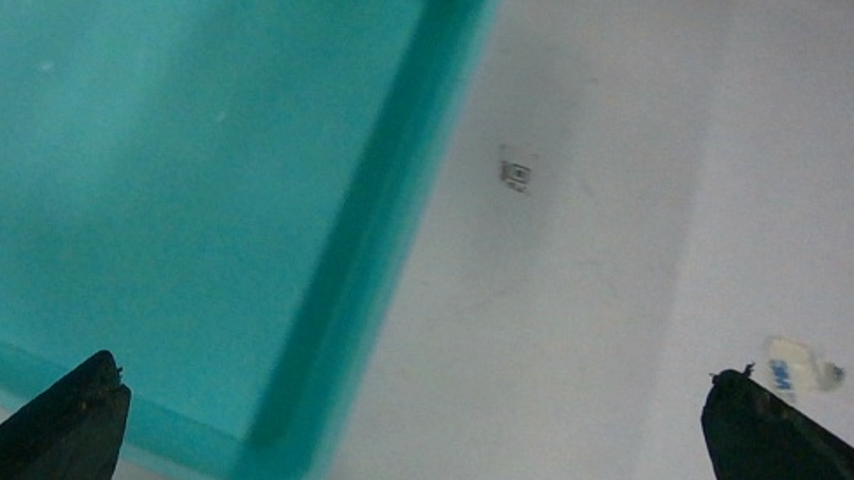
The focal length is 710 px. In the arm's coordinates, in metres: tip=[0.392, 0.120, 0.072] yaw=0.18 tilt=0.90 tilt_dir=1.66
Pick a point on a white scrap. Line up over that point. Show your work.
White scrap: at (797, 368)
Spot straight below the gripper: (354, 424)
Offset right in the image ≈ 0.196 m
Offset up in the image ≈ 0.034 m
Image right, in the arm's axes = (cos(yaw), sin(yaw)) = (cos(0.18), sin(0.18)) = (0.984, 0.179)
Image up, in the arm's axes = (-sin(yaw), cos(yaw)) = (-0.179, 0.984)
Move = offset right * image right + offset up * image up = 0.196 * (0.984, 0.179) + 0.034 * (-0.179, 0.984) = (0.187, 0.069) m
Goal = tip + move = (0.392, 0.120) + (0.187, 0.069) = (0.579, 0.189) m
Distance to move = sqrt(0.187^2 + 0.069^2) = 0.199 m
Already lined up (within 0.02 m)? 0.199 >= 0.02, so no
